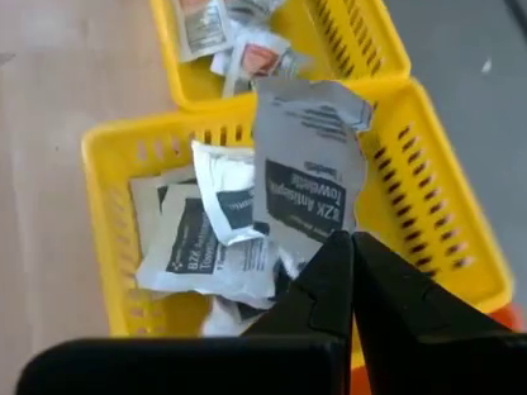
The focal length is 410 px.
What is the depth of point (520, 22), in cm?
116.1
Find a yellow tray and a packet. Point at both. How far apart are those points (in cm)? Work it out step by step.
Yellow tray: pixel (417, 206), depth ≈ 21.1 cm
Packet: pixel (313, 114), depth ≈ 11.8 cm
Gap across the image ≈ 6.2 cm
Depth gap = 21.1 - 11.8 = 9.3 cm
Distance = sqrt(gap across the image^2 + depth gap^2) = sqrt(6.2^2 + 9.3^2) = 11.2 cm
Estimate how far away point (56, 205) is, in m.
0.195
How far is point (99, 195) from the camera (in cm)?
14.7
